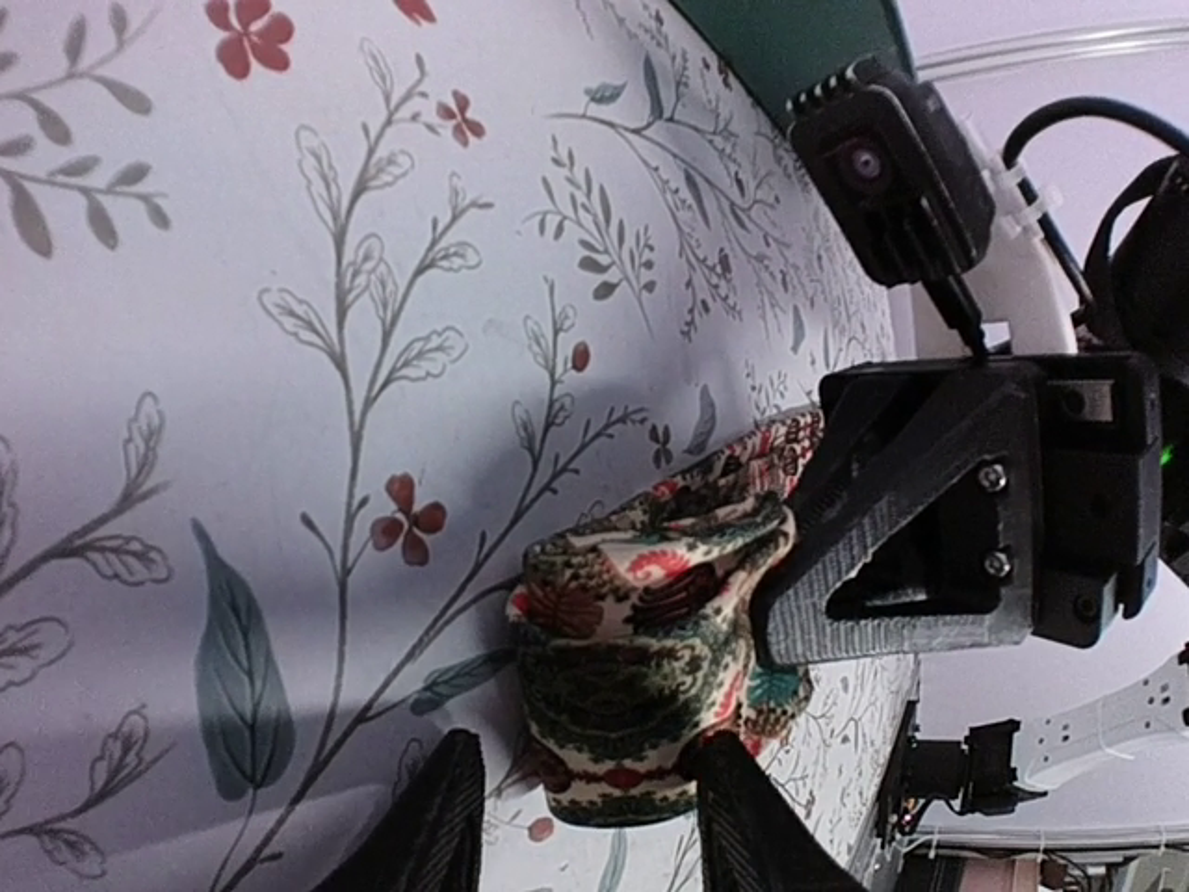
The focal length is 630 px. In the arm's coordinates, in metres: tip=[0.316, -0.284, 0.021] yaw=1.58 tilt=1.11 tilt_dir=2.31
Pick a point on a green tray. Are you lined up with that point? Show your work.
Green tray: at (783, 45)
Going straight down, the gripper lands at: (591, 757)
Gap right in the image ≈ 0.122 m
Gap up in the image ≈ 0.243 m
Image right, in the arm's axes = (cos(yaw), sin(yaw)) = (cos(1.58), sin(1.58)) = (-0.009, 1.000)
Image up, in the arm's axes = (-sin(yaw), cos(yaw)) = (-1.000, -0.009)
Move = gap right · image right + gap up · image up = 0.122 · (-0.009, 1.000) + 0.243 · (-1.000, -0.009) = (-0.244, 0.120) m
Goal = tip + move = (0.316, -0.284) + (-0.244, 0.120) = (0.072, -0.164) m
Distance to move = √((-0.244)² + 0.120²) = 0.272 m
Lined up (within 0.02 m)? 0.272 ≥ 0.02, so no
